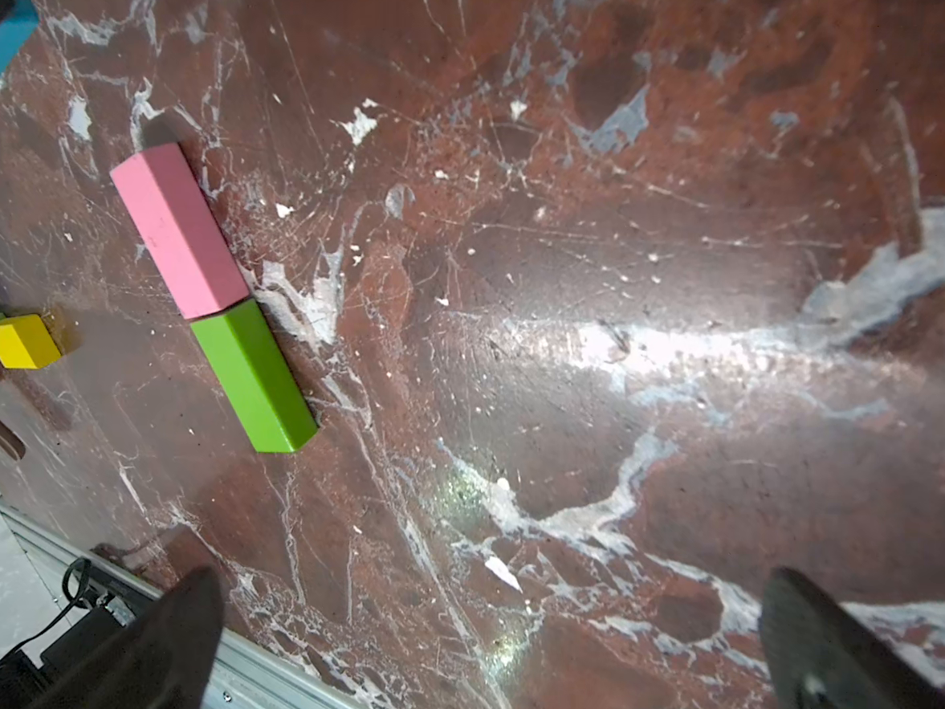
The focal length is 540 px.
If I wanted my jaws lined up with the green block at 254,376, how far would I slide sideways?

left by 3.7 inches

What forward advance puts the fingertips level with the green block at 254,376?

~4.4 inches

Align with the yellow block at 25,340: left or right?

left

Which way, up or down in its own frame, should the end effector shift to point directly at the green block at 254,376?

down

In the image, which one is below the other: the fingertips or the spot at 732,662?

the spot at 732,662

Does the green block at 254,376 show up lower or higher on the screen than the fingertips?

higher

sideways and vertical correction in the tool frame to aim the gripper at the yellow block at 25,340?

left by 11.5 inches, down by 3.7 inches

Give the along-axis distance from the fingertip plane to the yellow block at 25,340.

~8.8 inches

